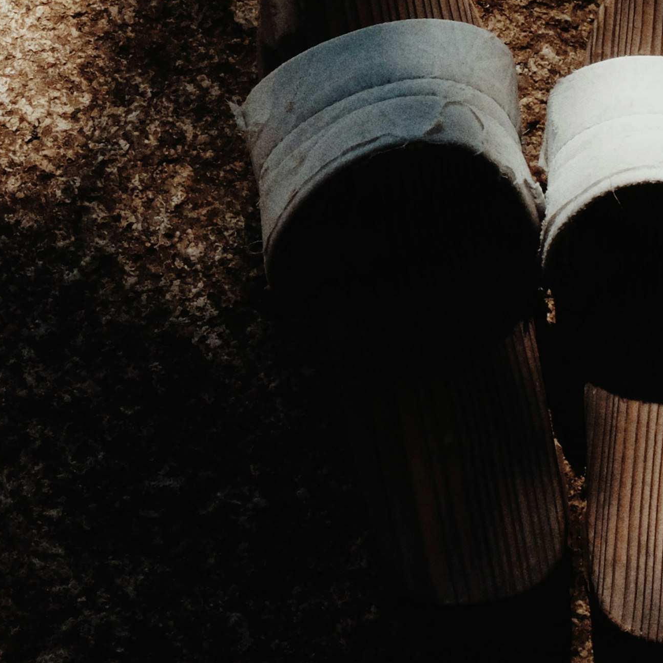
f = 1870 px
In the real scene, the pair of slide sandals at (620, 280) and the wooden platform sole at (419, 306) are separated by 7.2 cm, point to point.
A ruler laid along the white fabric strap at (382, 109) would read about 9.8 cm.
